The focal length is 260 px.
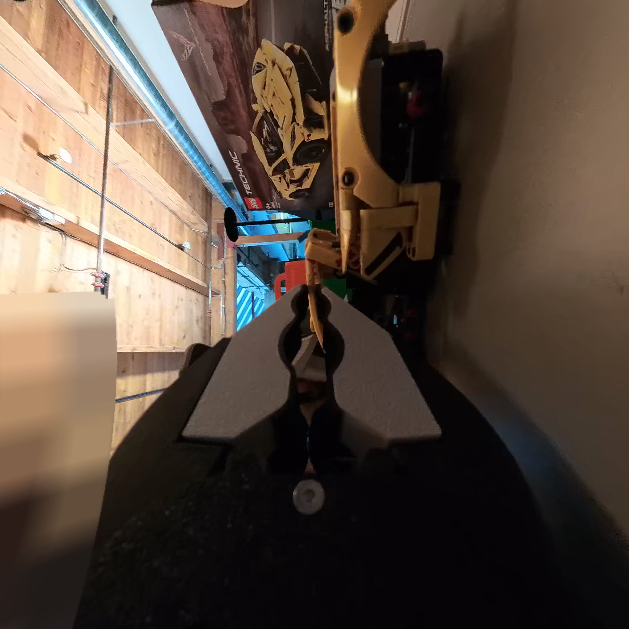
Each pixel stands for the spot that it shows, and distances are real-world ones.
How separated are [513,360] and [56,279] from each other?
12.099 ft

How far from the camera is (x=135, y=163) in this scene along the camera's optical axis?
137.45 inches

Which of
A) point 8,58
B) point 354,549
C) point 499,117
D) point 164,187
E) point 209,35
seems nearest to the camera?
point 354,549

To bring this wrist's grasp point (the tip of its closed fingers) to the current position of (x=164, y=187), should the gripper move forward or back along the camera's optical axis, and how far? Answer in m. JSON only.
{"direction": "forward", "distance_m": 3.862}

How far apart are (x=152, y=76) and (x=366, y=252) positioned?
17.646 ft

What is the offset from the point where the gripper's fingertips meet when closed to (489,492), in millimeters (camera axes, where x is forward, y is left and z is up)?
(-99, -36, -51)

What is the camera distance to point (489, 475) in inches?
2.22

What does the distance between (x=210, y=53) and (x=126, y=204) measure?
4210mm

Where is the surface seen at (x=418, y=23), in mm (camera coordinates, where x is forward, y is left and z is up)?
(141, -56, 156)

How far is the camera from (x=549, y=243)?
65 millimetres

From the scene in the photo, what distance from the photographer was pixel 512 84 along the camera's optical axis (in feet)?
0.243

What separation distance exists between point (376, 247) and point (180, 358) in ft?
17.183

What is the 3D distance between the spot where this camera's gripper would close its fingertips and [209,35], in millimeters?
442

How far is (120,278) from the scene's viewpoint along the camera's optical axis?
3446mm

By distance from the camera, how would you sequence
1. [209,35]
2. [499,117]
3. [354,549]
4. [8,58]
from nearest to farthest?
[354,549] < [499,117] < [209,35] < [8,58]

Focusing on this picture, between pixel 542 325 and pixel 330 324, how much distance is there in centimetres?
6.3

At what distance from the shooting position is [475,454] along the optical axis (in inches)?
2.36

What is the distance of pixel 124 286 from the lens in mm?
3494

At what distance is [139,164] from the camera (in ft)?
11.554

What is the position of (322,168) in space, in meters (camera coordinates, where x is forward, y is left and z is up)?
(0.557, -0.017, 0.307)

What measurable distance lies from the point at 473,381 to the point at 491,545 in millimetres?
70

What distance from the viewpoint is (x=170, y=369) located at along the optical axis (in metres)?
4.416

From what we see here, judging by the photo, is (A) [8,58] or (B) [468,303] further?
(A) [8,58]

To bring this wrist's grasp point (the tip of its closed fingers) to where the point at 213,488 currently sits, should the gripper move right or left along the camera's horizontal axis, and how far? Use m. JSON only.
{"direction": "left", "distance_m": 0.019}

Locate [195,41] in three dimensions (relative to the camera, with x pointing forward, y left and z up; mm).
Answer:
(365, 164, 378)

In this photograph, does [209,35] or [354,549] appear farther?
[209,35]

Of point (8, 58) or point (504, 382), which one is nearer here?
point (504, 382)
